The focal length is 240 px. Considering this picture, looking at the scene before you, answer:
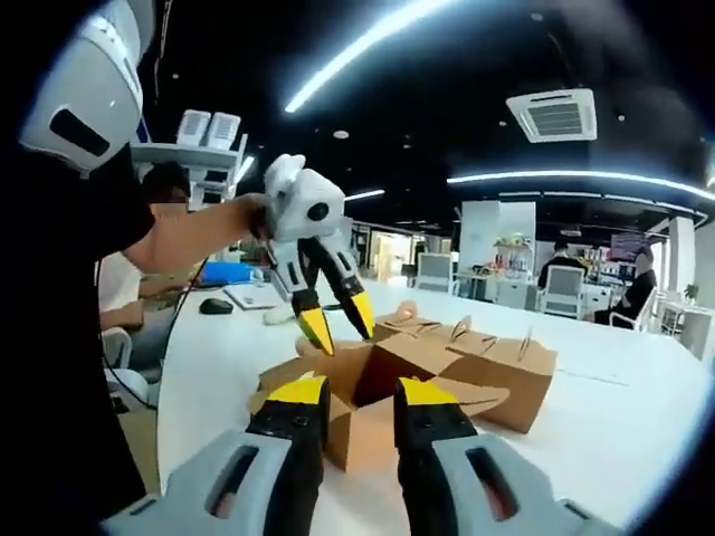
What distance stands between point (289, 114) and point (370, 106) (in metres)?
0.956

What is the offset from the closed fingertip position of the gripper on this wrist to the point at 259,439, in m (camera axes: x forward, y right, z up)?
(-0.076, -0.042, 0.005)

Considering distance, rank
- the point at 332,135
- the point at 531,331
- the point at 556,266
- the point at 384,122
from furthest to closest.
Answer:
the point at 332,135 > the point at 384,122 > the point at 556,266 > the point at 531,331

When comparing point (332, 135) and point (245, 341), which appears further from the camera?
point (332, 135)

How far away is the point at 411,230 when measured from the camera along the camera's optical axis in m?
5.287

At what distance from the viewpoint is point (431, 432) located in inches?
2.52

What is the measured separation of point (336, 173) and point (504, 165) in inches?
122.84

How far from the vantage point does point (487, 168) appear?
10.390ft

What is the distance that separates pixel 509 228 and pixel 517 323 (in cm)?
350.3

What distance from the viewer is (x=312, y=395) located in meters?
0.085

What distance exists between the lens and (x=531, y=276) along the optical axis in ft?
9.756

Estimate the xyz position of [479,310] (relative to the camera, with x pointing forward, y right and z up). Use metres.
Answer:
(0.844, 0.468, -0.166)

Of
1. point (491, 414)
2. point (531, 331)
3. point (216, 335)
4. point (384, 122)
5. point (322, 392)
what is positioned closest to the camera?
point (322, 392)

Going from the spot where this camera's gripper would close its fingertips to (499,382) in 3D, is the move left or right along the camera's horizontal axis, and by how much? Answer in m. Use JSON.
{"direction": "right", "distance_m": 0.148}

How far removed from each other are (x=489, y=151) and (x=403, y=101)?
1487 mm

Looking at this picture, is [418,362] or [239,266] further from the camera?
[239,266]

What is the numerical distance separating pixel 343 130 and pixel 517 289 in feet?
10.404

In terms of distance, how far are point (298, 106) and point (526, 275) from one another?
3845mm

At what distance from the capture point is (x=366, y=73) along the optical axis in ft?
5.482

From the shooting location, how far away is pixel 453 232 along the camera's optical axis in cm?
499.1

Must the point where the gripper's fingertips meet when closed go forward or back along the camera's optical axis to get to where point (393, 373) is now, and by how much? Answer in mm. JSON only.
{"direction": "forward", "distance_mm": 115}

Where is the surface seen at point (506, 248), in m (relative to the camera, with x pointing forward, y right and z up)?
(3.363, 2.390, 0.341)

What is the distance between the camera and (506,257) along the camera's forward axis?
3.333 metres

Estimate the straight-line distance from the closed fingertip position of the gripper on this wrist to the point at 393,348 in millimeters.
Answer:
133

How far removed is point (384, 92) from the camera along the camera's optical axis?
1942mm

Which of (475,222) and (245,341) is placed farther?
(475,222)

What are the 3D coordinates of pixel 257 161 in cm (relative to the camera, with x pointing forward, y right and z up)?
(382.4, -197.2, 204.2)
